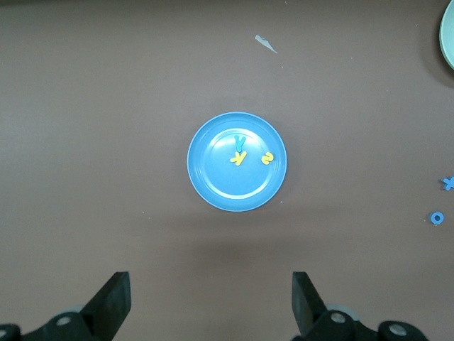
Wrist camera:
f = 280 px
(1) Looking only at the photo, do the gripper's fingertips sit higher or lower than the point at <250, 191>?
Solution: Lower.
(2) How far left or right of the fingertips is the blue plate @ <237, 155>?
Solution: 2.6 centimeters to the right.
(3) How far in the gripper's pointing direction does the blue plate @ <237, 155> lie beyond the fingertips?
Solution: 39.8 centimeters.
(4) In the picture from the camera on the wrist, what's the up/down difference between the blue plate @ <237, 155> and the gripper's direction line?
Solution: 6.3 centimeters up.
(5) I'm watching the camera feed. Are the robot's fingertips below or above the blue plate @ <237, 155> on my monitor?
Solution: Below.
